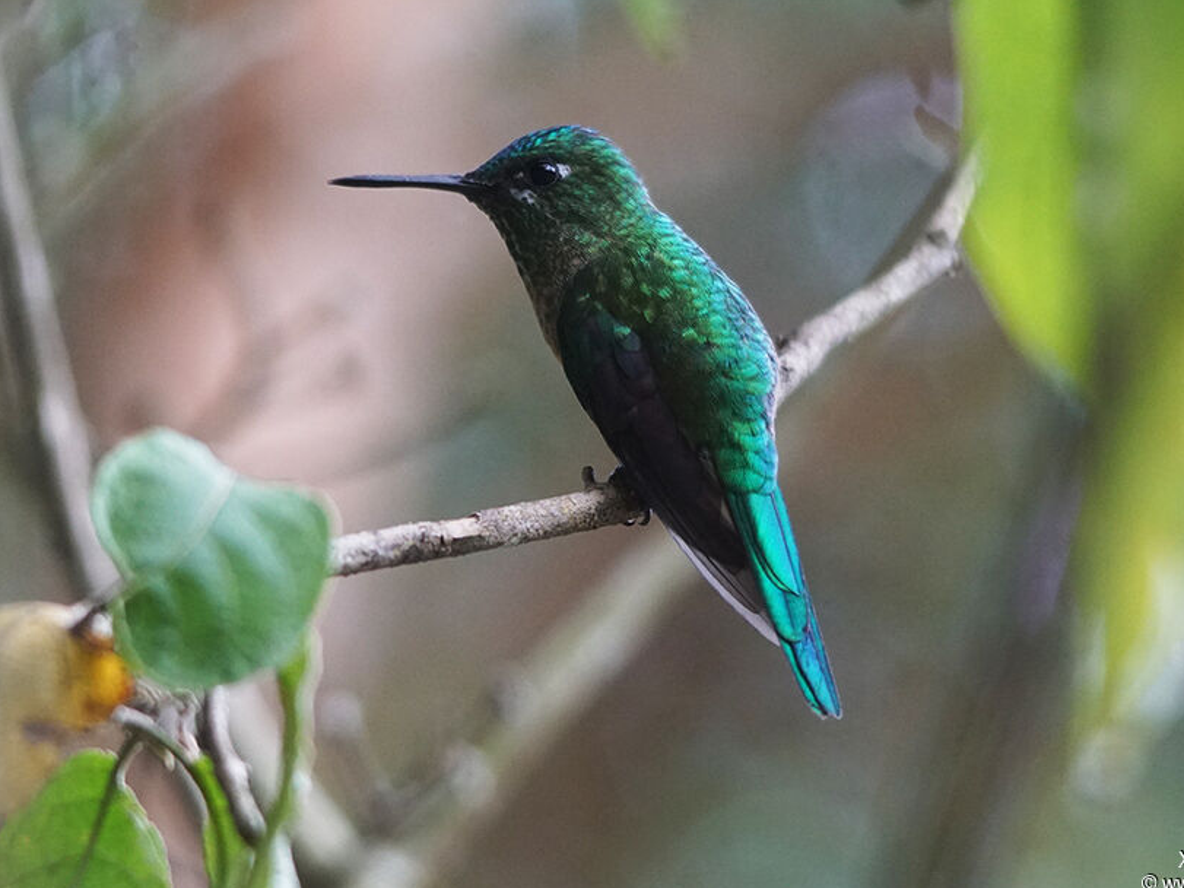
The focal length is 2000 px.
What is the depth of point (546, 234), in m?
0.31
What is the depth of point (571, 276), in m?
0.31
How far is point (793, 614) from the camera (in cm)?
25.8
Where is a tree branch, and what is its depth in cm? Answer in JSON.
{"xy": [619, 497], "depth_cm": 27.2}
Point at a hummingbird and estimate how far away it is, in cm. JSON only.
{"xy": [657, 367], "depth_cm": 29.2}
